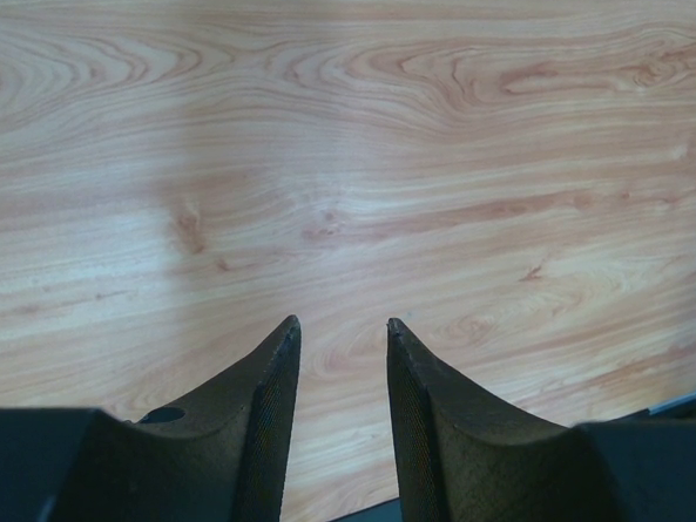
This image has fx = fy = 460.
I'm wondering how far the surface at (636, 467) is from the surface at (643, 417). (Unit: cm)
61.9 cm.
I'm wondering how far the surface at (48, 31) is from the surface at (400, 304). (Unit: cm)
27.7 cm.
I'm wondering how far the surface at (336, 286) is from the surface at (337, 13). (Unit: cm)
17.8 cm.
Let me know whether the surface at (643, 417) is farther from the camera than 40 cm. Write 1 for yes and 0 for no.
1
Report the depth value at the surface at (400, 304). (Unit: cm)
35.9 cm.
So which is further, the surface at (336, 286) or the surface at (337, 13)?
The surface at (336, 286).
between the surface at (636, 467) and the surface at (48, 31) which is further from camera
The surface at (48, 31).
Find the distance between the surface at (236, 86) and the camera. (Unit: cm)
26.9 cm.
